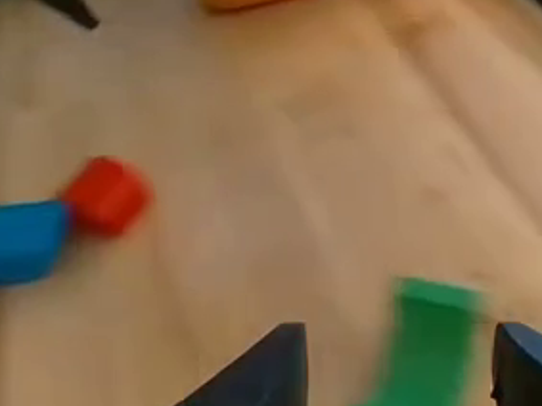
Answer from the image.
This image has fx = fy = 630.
Operator: Copying the photo's arrangement of the small blue block at (20, 236) and the red block at (110, 194) onto a shelf, which side would the small blue block at (20, 236) occupy, right or left?
Robot: left
Operator: If the red block at (110, 194) were nudged slightly to the left from the camera's view, would the red block at (110, 194) and the small blue block at (20, 236) end up closer together or further apart?
Robot: closer together
